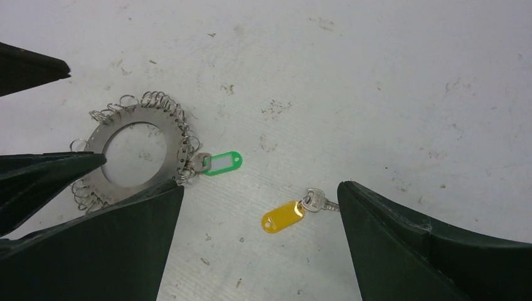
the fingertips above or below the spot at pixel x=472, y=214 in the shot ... above
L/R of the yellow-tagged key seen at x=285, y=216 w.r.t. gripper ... right
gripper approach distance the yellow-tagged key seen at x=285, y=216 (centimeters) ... 5.1
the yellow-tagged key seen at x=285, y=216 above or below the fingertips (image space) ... below
